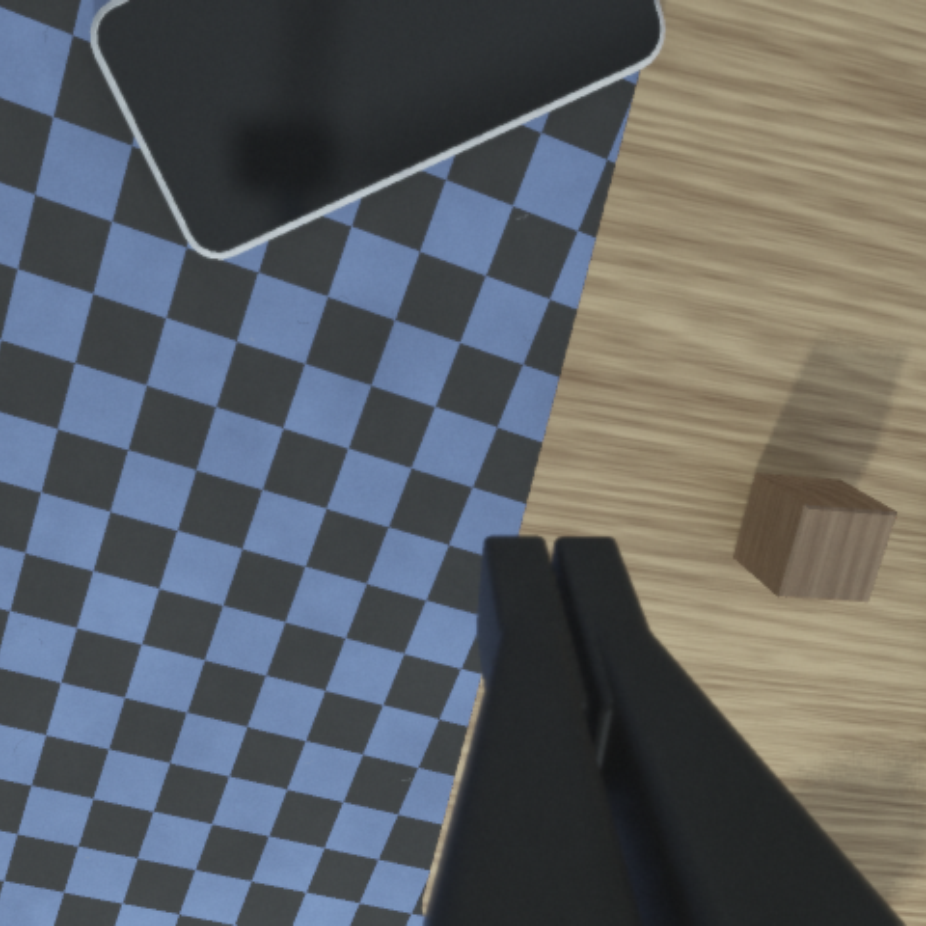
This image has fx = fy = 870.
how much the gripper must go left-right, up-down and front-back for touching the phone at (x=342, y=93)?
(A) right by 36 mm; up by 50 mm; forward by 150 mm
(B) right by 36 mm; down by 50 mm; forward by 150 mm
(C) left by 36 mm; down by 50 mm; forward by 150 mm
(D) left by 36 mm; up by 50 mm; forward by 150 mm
(D)

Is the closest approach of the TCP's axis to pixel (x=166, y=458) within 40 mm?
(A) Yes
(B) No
(B)

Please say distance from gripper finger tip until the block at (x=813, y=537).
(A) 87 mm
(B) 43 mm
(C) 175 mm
(C)

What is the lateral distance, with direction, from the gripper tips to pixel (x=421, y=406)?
Left by 13 mm.

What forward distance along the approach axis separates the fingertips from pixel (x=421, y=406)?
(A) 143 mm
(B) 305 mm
(A)

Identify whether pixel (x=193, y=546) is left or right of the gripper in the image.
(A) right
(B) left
(B)

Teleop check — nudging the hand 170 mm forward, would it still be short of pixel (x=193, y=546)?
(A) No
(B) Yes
(A)

